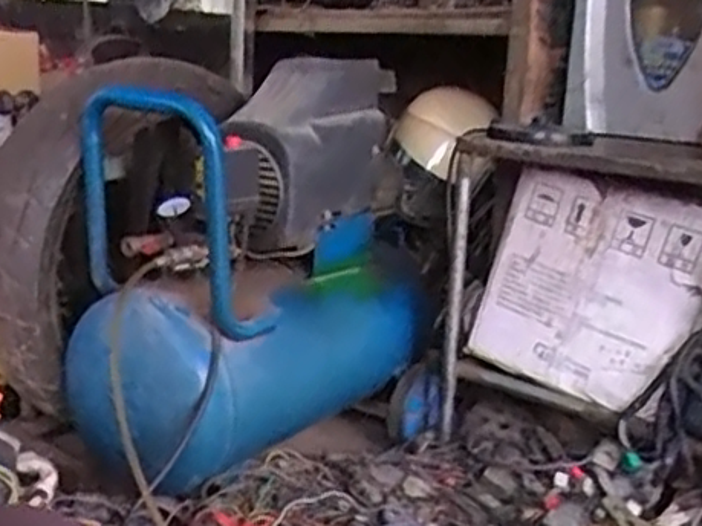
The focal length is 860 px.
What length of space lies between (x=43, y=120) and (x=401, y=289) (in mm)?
669

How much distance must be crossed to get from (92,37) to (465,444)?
2.935 ft

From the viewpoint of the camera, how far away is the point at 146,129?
1523mm

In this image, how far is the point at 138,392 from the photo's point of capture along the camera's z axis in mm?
1085

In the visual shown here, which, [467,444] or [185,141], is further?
[185,141]

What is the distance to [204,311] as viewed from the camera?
3.729 feet

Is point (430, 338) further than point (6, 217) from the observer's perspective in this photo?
Yes

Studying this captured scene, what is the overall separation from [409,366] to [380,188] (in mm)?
308

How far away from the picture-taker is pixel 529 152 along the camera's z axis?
1.266 metres

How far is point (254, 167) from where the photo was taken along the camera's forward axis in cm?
120.0

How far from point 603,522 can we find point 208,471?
50.7cm

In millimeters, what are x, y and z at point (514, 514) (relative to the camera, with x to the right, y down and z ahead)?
(220, 338, 1162)

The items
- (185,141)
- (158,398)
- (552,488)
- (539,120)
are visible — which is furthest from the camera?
(185,141)

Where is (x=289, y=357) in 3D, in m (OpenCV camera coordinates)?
(-0.084, 0.129, 1.182)

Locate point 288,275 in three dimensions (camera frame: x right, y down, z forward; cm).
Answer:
(-9.2, 1.9, 126.3)

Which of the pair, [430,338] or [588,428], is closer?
[588,428]

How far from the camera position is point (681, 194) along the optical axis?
3.762ft

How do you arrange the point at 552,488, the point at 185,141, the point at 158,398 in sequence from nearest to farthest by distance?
1. the point at 158,398
2. the point at 552,488
3. the point at 185,141

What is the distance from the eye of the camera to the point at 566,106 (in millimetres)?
1536

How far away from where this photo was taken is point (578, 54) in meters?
1.540

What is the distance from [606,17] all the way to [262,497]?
3.215 ft

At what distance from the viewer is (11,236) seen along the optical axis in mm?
1131

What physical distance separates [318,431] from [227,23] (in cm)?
82.8
